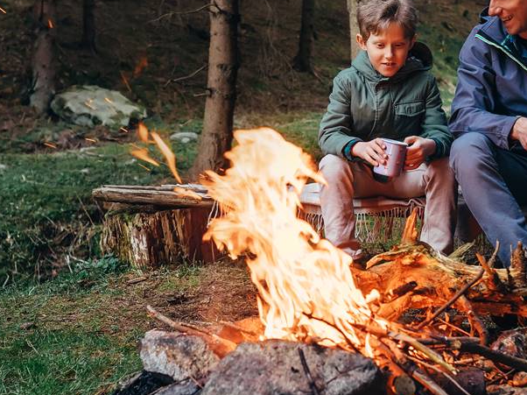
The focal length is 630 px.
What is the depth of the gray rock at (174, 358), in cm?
271.3
